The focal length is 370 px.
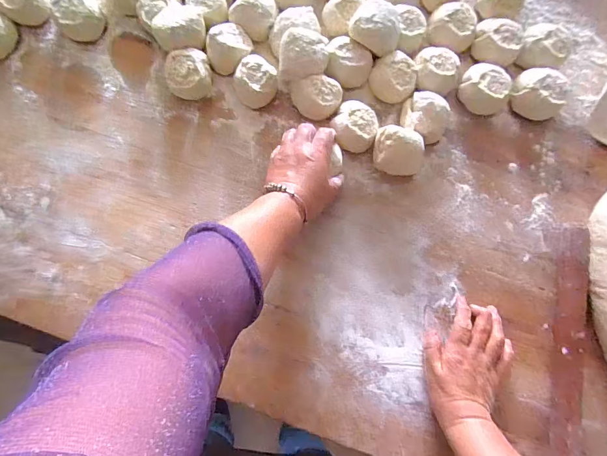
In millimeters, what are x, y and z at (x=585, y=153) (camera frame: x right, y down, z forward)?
(409, -108, 536)

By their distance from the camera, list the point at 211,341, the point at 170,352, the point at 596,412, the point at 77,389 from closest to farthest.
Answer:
1. the point at 77,389
2. the point at 170,352
3. the point at 211,341
4. the point at 596,412

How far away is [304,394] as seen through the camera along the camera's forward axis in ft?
1.589

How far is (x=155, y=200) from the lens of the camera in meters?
0.532

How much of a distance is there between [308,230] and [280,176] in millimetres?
100

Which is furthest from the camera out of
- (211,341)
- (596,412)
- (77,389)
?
(596,412)

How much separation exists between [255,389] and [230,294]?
233mm

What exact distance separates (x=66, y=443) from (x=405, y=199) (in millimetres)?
465

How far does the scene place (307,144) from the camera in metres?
0.468

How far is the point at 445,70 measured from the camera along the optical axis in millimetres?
520

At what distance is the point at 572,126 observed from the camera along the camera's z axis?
54.8 cm

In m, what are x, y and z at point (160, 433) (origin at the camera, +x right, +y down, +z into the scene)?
(-0.072, 0.104, 0.187)

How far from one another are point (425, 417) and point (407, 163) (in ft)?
1.100

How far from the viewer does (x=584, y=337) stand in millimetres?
466

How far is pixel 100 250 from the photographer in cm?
51.9

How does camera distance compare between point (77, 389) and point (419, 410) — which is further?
point (419, 410)

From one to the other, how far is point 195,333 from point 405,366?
13.06 inches

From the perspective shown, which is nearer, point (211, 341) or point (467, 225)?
point (211, 341)

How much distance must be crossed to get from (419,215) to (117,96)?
480mm

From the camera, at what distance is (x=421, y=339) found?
500 millimetres

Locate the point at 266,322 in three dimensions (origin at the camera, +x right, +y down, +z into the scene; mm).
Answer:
(-50, 127, 499)

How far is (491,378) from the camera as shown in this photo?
46.7cm

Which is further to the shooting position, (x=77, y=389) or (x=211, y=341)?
(x=211, y=341)
